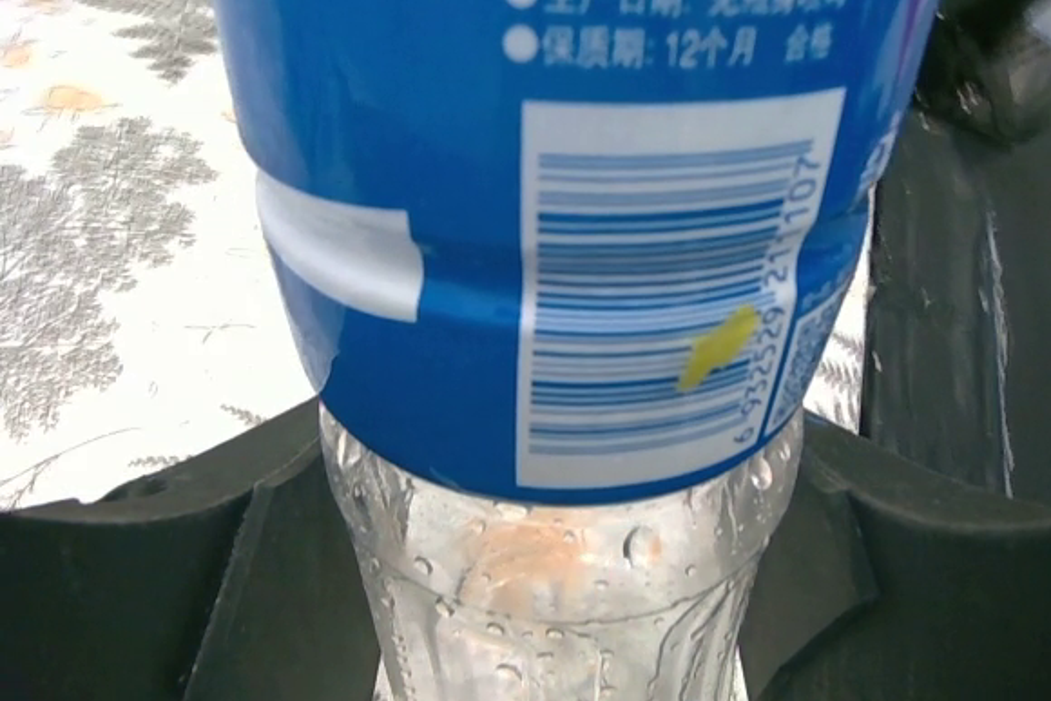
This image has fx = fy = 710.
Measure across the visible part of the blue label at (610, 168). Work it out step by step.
Physical span ~ 4.8 cm
Edges: (260, 168), (883, 168)
Span in the image = 883 - 260 = 623 px
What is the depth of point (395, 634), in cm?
9.0
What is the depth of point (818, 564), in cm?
7.9
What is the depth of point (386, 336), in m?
0.054
